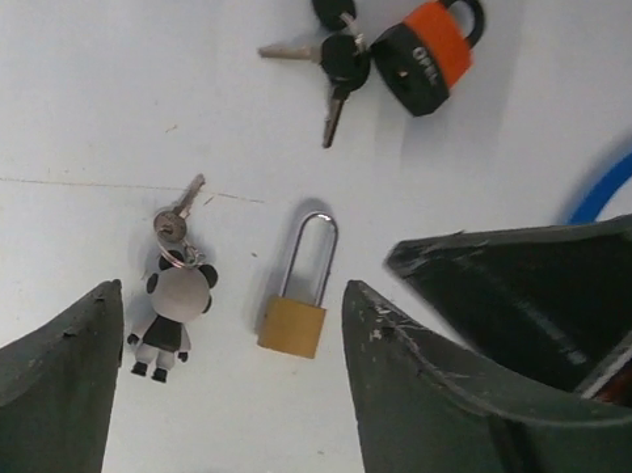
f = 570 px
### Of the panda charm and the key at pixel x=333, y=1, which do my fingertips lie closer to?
Of the key at pixel x=333, y=1 and the panda charm, the fingertips are closer to the panda charm.

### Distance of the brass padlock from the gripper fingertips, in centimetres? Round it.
Straight-line range from the fingertips to the brass padlock: 13 cm.

